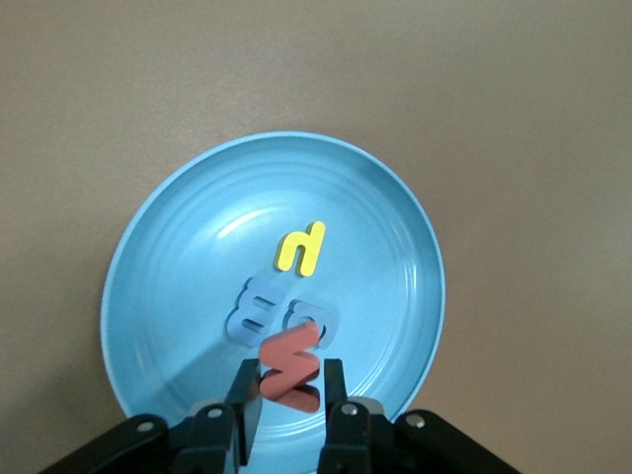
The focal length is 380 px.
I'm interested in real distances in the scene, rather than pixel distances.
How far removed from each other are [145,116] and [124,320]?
0.107m

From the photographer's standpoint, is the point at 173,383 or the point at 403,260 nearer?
the point at 173,383

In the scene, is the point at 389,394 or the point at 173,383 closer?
the point at 173,383

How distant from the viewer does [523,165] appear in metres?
0.301

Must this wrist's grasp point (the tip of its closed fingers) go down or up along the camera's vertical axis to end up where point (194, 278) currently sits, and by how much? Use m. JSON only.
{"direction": "up", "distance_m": 0.037}

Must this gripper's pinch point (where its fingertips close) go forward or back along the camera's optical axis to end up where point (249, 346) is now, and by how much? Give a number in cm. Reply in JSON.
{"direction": "forward", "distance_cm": 5.7}

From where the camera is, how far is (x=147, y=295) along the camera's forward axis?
0.199m

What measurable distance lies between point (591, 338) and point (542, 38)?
26.2 centimetres

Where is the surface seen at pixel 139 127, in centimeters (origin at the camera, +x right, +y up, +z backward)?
(-9.5, 5.9, -20.1)

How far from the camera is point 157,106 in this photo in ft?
0.669

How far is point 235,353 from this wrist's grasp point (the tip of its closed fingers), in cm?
6.9

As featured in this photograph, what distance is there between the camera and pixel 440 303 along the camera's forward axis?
24.6 centimetres

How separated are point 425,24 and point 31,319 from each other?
296 millimetres

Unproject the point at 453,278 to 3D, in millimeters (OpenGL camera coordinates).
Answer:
(100, -30, -282)

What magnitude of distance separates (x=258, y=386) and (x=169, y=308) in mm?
83

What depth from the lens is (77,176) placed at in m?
0.192

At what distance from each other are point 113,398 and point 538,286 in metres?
0.316

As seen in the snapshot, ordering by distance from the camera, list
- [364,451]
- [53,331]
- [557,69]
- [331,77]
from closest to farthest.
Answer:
[364,451], [53,331], [331,77], [557,69]

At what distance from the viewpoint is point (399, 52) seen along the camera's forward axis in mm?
255

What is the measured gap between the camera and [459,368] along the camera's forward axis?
0.288 metres

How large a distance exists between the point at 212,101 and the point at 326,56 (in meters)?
0.077

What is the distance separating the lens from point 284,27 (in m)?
0.227

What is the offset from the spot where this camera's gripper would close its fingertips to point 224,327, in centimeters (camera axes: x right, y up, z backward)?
(-4.3, 0.9, -5.5)

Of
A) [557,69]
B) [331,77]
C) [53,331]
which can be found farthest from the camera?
[557,69]

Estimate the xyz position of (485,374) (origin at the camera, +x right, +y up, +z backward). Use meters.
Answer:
(0.131, -0.107, -0.298)

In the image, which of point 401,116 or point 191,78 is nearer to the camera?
point 191,78

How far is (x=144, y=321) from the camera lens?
0.649ft
